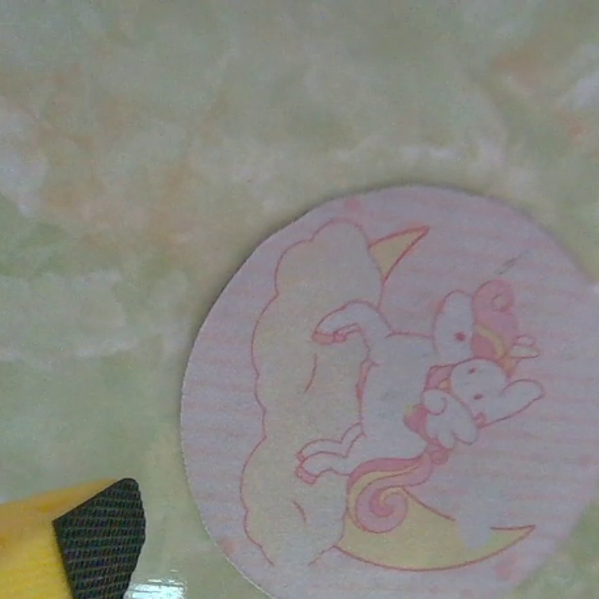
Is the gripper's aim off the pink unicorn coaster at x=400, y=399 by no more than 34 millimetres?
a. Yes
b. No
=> b
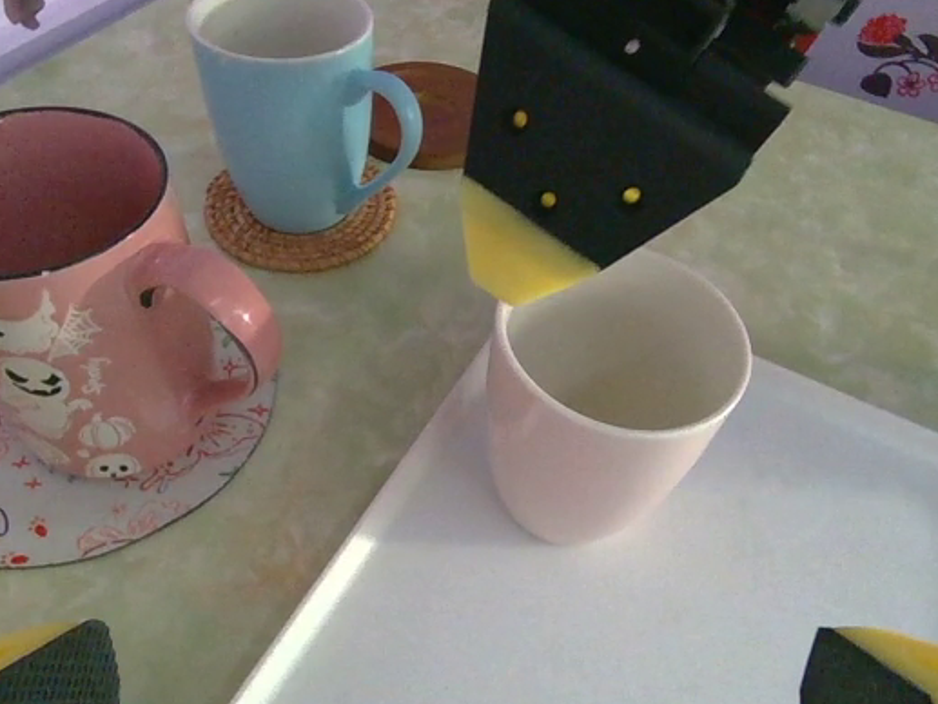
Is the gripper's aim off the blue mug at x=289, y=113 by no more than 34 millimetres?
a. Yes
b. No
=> b
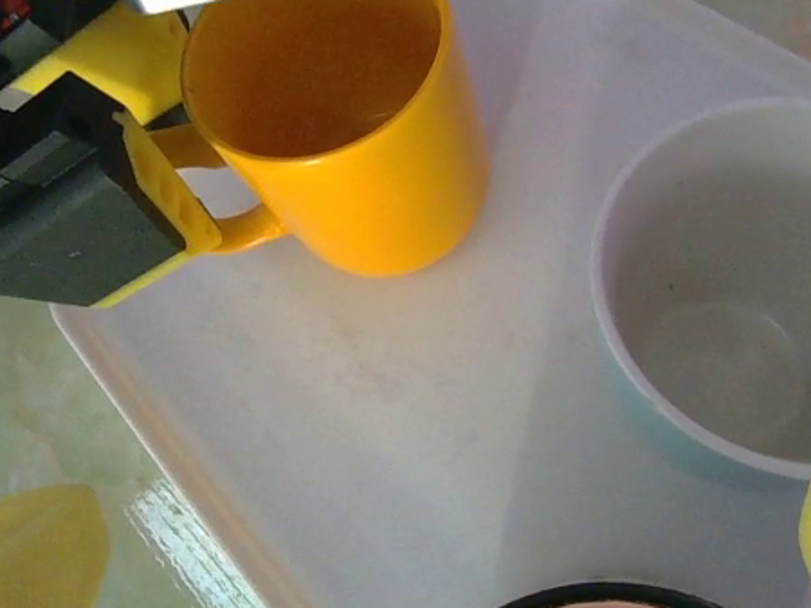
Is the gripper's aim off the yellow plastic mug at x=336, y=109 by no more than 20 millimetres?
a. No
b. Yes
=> a
